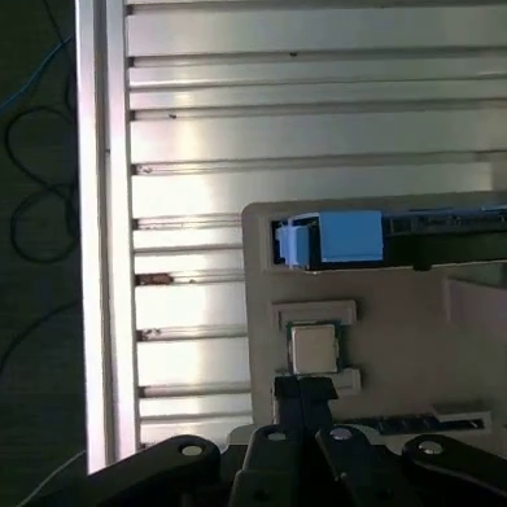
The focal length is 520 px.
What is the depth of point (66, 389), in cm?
117.5
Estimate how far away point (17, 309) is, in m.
1.182
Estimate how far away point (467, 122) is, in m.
0.385
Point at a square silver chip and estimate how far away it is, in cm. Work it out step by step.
Position in the image: (314, 344)
Opposite edges: (289, 350), (337, 347)
Apparent span = sqrt((337 - 289)^2 + (350 - 347)^2) = 48 px
Actual span: about 3.3 cm
Distance from the camera = focal length * actual span / apparent span = 520 * 3.3 / 48 = 35.8 cm
